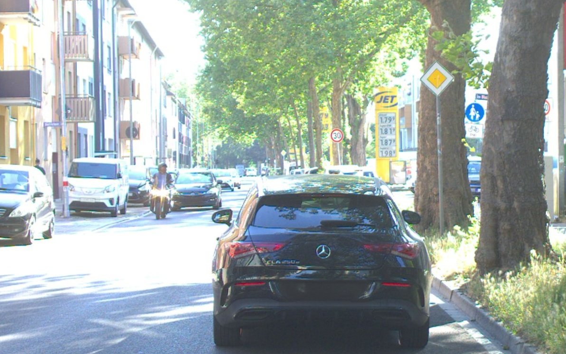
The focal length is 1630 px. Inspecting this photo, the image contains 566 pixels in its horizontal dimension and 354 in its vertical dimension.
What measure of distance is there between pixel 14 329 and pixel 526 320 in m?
4.87

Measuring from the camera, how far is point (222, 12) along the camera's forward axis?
69775mm

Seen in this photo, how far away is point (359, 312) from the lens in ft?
40.2

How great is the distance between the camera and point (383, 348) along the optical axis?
537 inches

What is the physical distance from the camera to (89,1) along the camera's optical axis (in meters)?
79.2

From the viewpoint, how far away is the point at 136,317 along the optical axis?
1626cm

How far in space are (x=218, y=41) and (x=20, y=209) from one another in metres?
47.3

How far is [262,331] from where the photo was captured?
41.0ft

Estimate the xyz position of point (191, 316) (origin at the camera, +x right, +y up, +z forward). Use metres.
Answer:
(-0.91, -1.39, 16.29)

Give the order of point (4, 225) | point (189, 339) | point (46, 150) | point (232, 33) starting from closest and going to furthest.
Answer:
point (189, 339), point (4, 225), point (46, 150), point (232, 33)

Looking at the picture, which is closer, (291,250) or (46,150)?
(291,250)

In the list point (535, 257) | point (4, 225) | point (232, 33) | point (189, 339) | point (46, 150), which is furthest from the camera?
point (232, 33)

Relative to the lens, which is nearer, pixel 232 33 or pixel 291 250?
pixel 291 250

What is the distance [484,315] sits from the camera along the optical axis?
16.3 meters

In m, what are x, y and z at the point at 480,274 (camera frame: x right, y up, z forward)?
(2.37, -1.16, 19.54)

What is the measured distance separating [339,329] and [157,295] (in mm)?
6534

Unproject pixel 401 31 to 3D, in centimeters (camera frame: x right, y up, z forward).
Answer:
(469, 575, 6466)

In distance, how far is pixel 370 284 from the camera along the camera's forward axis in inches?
484

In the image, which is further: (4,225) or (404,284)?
(4,225)

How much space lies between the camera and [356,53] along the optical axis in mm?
66591

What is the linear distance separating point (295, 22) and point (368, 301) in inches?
2093

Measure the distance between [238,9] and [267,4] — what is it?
247cm

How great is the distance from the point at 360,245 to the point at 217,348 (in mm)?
1914
